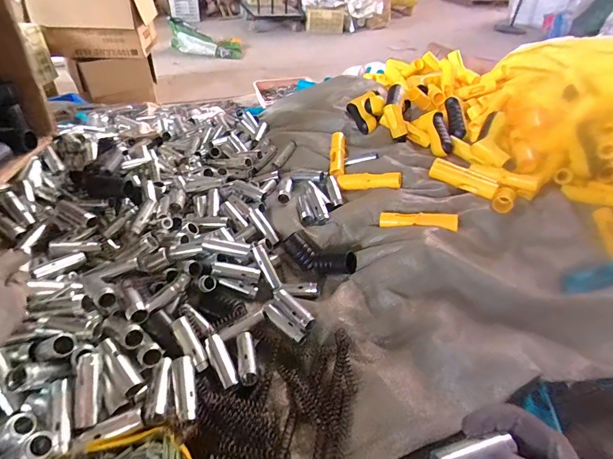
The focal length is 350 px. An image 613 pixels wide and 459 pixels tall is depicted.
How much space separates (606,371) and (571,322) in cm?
6.6

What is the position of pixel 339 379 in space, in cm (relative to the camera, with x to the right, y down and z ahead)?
(4.0, 18.0, 42.4)

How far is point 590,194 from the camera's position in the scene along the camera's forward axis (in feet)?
2.378

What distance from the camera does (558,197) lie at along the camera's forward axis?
689 mm

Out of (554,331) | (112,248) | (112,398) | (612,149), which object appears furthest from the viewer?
(612,149)

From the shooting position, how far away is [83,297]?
1.416 ft

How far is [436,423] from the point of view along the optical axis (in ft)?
1.272

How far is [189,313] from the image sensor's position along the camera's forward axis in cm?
48.8

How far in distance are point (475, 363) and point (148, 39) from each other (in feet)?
7.902

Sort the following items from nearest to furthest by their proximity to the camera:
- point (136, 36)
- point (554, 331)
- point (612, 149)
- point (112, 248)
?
point (554, 331)
point (112, 248)
point (612, 149)
point (136, 36)

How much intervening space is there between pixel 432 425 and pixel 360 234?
0.292 m

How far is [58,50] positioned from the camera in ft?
6.389

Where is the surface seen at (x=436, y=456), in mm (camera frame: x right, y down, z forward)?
(106, 185, 290)

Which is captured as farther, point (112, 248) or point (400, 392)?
point (112, 248)

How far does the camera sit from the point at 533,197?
2.220 feet

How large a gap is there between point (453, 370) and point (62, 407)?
1.404 feet

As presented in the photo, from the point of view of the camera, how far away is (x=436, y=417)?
39.2 cm

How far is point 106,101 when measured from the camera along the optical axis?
2.185 m

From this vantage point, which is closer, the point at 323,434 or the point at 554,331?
the point at 323,434

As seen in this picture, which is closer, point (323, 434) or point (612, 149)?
point (323, 434)

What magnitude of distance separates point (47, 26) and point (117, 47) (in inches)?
13.27

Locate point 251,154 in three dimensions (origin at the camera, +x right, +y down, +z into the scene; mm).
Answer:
(-119, -163, 751)

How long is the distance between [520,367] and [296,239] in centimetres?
33.8
